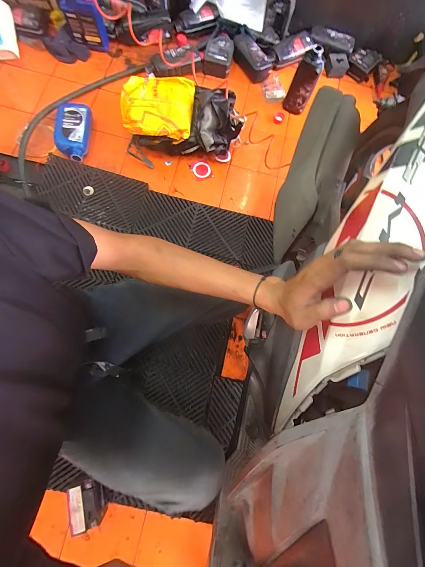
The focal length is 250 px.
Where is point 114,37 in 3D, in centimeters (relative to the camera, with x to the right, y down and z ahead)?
(-41.8, -104.8, 106.8)

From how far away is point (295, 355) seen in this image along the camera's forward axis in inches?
14.72

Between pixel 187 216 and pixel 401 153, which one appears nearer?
pixel 401 153

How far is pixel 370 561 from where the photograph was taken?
203 mm

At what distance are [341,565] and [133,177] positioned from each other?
109.4 centimetres

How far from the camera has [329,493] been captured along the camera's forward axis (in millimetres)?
257

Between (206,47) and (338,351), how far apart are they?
4.398 feet

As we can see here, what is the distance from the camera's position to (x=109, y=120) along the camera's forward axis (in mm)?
964

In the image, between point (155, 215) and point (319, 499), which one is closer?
point (319, 499)

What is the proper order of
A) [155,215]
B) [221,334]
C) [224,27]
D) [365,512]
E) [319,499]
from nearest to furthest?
[365,512] < [319,499] < [221,334] < [155,215] < [224,27]

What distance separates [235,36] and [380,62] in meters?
0.641

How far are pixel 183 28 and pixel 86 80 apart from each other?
0.461 m

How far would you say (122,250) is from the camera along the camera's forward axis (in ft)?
1.190

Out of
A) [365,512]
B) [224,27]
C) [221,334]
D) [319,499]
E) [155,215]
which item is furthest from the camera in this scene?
[224,27]

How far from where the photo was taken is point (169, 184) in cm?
96.4

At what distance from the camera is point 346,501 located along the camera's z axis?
0.235 metres

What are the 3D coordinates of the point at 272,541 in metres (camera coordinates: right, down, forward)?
(0.081, 0.349, 0.338)

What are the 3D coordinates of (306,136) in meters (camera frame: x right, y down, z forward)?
(0.220, -0.341, 0.583)

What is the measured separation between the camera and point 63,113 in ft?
2.991

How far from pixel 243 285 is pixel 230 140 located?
0.764 meters

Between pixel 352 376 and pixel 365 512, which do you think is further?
pixel 352 376

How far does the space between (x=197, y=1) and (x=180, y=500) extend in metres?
1.728

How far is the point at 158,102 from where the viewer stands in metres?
0.862
